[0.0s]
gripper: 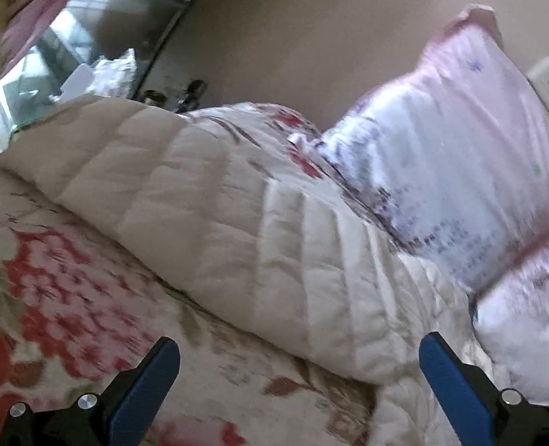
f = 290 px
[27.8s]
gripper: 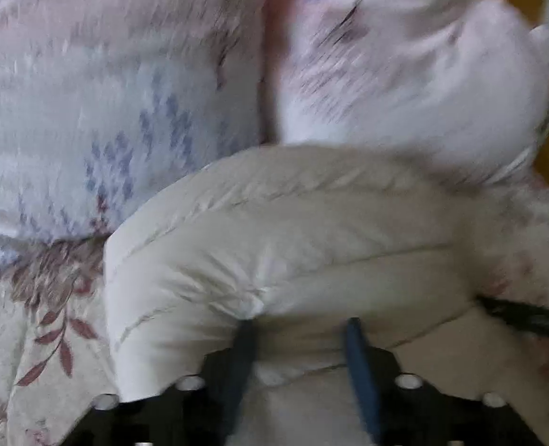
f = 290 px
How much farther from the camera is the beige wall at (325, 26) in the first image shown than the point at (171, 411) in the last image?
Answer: 43.0 cm.
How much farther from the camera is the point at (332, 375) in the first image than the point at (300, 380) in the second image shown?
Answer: 8.4 cm.
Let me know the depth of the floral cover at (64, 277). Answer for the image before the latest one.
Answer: 12.0 cm.
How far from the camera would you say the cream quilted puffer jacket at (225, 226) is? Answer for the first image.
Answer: 21.4 cm.
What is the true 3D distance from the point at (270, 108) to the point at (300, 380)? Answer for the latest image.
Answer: 23.8 cm.
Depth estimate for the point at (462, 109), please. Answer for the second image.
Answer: 26.4 cm.
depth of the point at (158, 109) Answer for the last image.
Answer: 20.8 cm.
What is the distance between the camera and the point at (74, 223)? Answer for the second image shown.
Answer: 22.8 cm.
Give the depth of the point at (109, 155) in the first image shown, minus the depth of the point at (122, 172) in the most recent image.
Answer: -4.8 cm.
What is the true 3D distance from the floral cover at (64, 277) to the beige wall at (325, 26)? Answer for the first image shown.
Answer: 60.4 cm.
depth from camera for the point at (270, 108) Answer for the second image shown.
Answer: 26.8 cm.
